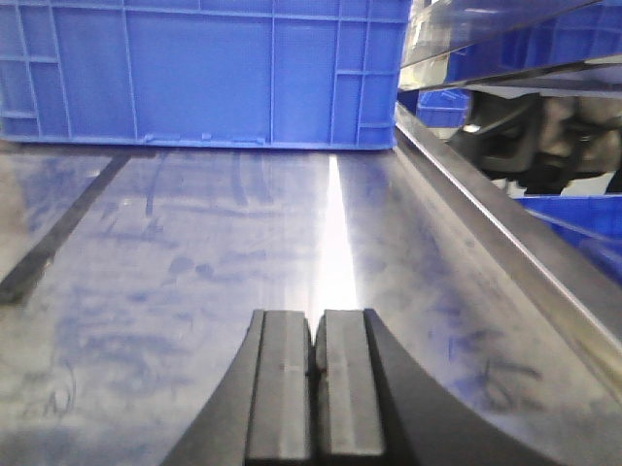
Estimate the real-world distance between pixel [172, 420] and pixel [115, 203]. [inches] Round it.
Around 9 inches.

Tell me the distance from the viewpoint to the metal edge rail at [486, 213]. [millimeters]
Around 357 millimeters.

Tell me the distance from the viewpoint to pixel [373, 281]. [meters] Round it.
Around 0.29 meters.

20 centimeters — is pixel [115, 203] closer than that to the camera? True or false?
False.

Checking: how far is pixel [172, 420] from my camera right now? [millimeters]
Around 193 millimeters.

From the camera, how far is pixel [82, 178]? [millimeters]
Around 417 millimeters.

